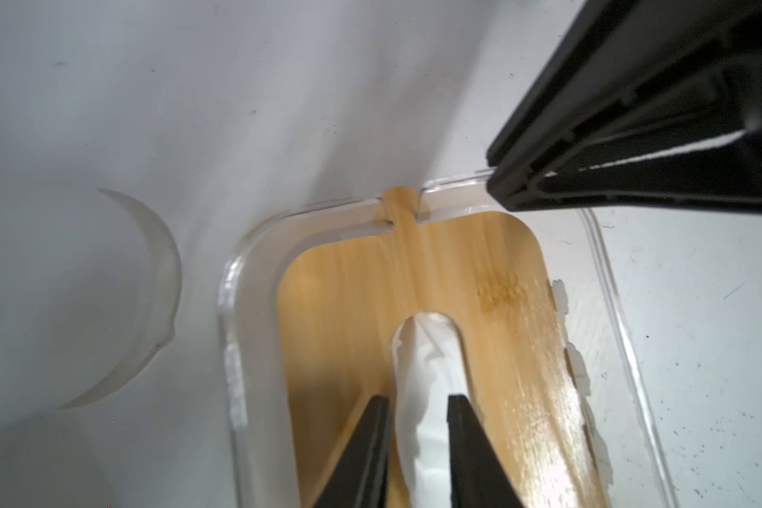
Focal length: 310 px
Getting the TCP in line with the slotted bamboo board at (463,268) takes 0.7 inches to the right and 0.9 inches up.
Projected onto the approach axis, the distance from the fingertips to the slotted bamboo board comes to 1.5 inches.
